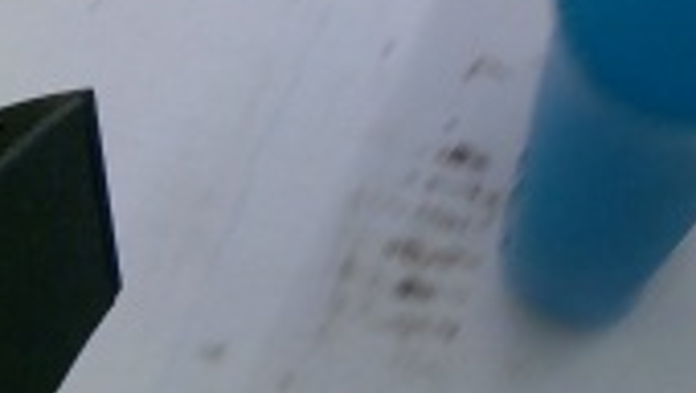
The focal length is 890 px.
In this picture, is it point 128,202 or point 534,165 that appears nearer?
point 534,165

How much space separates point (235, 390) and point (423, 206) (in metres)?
0.077

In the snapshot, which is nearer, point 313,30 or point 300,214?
point 300,214

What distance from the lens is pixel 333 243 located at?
0.277 m

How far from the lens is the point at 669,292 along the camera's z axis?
260 mm

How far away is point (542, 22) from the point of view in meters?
0.298

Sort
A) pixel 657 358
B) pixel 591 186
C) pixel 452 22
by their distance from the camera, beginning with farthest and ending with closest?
pixel 452 22
pixel 657 358
pixel 591 186

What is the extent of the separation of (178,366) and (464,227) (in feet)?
0.305

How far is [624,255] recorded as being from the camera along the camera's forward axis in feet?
0.656

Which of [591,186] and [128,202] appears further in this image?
[128,202]

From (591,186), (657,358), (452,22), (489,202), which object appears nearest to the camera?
(591,186)

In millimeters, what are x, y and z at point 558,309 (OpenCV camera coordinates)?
(58, 30, 241)

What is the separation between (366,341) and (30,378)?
0.186 m

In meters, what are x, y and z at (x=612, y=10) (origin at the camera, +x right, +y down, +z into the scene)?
(0.042, -0.029, 0.134)

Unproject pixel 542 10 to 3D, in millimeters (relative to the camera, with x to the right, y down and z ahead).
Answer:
(68, -65, 299)

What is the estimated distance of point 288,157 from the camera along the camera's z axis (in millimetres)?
290

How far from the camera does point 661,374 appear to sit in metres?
0.253

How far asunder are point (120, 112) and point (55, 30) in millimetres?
42

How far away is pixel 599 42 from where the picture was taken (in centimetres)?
13.9

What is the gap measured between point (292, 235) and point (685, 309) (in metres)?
0.120

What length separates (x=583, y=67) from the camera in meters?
0.148

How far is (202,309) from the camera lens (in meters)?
0.275

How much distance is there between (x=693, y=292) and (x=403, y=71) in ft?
0.382
